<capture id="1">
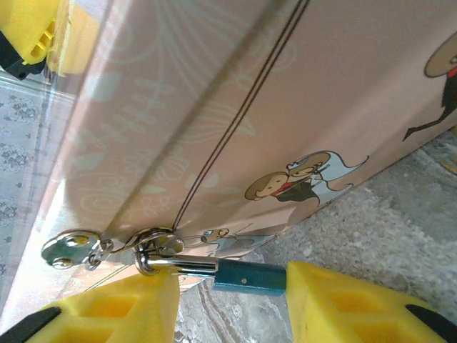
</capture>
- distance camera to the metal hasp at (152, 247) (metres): 0.083
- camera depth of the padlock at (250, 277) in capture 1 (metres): 0.090
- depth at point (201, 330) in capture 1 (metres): 0.146
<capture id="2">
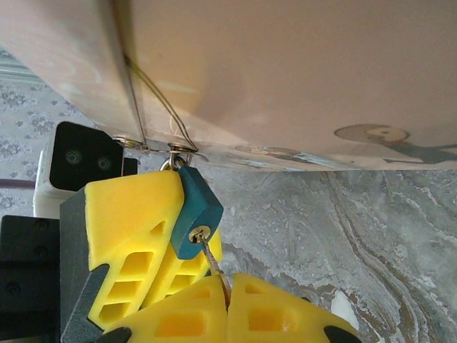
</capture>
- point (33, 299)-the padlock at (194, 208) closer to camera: padlock at (194, 208)
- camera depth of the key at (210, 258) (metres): 0.104
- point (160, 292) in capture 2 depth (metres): 0.122
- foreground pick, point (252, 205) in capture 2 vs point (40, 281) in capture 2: point (40, 281) in capture 2
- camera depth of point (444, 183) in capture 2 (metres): 0.118
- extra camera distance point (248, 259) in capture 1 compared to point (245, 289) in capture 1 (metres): 0.037
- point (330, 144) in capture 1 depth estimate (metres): 0.070
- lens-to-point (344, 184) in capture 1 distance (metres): 0.089
